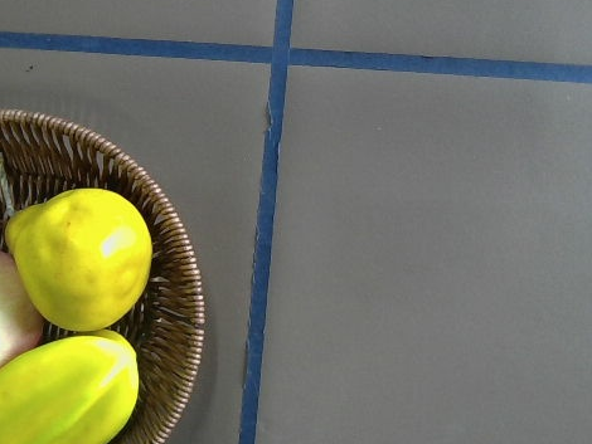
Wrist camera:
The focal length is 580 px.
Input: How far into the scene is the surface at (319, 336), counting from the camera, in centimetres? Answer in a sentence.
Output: The range from the camera to the surface at (319, 336) is 35.7 centimeters.
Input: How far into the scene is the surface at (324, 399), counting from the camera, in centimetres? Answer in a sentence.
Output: The range from the camera to the surface at (324, 399) is 35.8 centimeters.
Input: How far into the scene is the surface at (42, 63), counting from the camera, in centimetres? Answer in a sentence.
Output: The range from the camera to the surface at (42, 63) is 36.8 centimeters.
